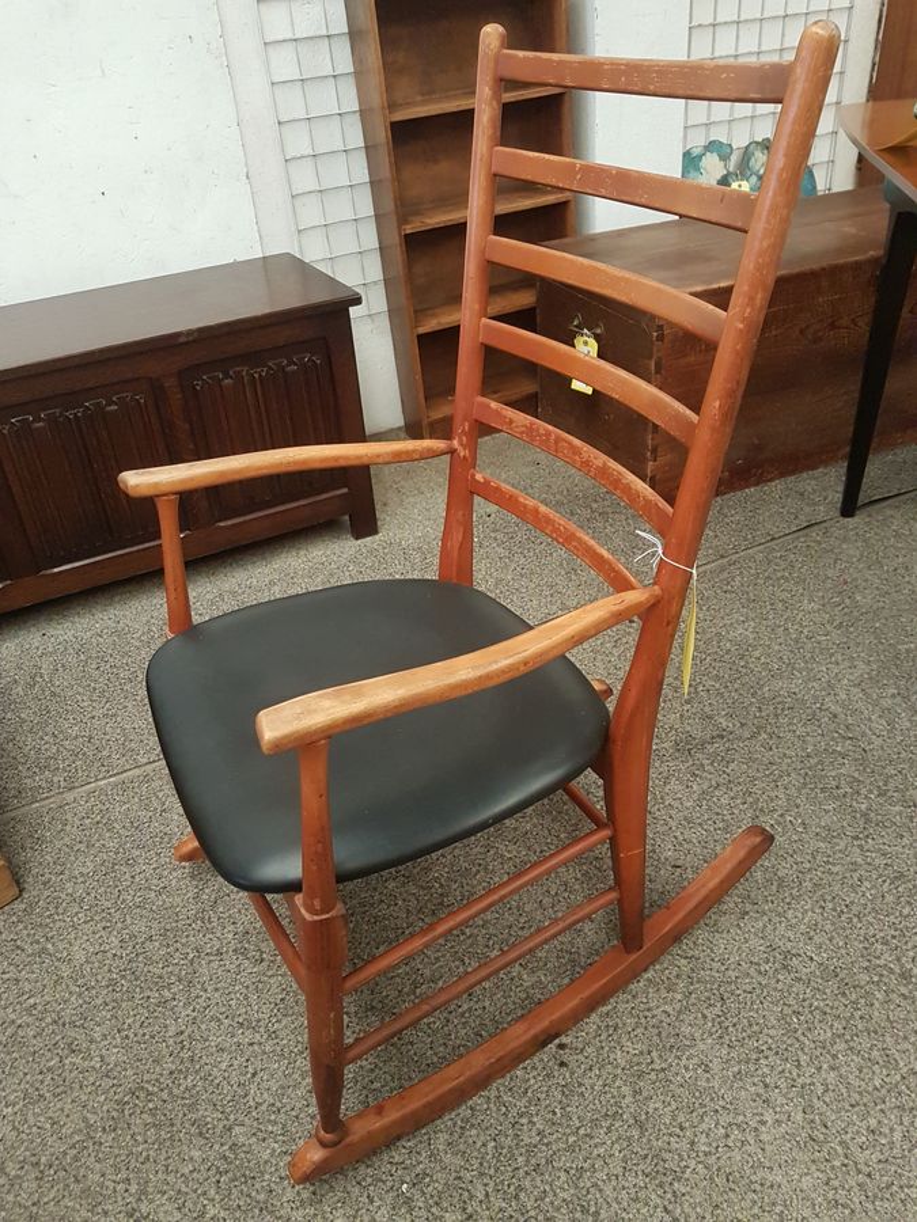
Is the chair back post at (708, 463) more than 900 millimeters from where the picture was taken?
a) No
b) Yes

b

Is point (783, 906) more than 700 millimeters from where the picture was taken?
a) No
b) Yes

b

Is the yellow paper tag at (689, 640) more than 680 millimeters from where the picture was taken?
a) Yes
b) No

a

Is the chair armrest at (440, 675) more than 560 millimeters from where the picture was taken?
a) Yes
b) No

a

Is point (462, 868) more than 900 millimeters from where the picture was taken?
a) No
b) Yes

b

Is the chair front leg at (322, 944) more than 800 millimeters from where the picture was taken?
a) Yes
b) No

a

